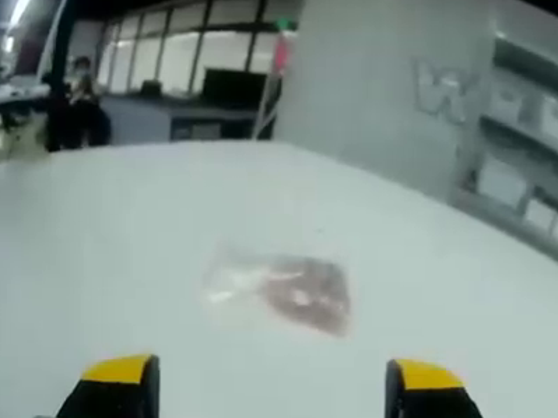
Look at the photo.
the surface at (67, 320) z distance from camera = 0.15 meters
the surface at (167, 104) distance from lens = 2.05 meters
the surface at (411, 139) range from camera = 2.35 meters
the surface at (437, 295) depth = 0.30 meters
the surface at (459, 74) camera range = 2.03 meters
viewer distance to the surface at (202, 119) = 2.20 meters
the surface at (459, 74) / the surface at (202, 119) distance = 2.22 meters
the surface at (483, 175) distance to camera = 1.80 meters
